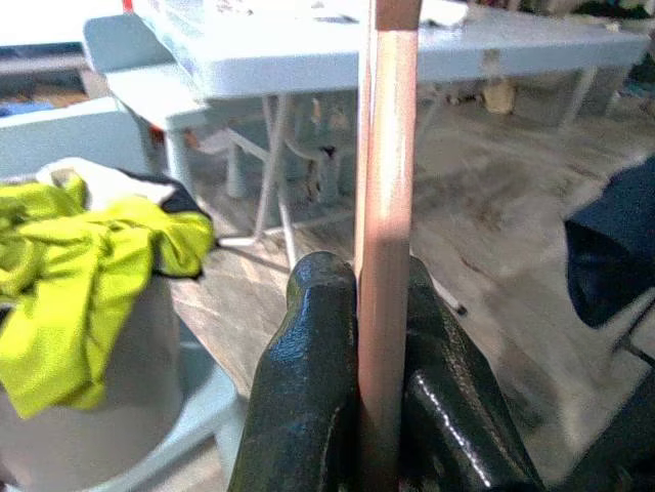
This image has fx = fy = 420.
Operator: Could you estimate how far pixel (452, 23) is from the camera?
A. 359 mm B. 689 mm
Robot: B
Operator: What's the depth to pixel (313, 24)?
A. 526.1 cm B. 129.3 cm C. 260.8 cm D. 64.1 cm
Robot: D
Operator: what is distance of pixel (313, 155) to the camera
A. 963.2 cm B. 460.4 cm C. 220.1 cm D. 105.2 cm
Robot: D
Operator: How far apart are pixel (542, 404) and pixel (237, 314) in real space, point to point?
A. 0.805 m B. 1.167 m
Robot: A
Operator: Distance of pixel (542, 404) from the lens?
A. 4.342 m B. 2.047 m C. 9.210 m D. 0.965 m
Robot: D
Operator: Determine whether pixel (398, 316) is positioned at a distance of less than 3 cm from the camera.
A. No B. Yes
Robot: A
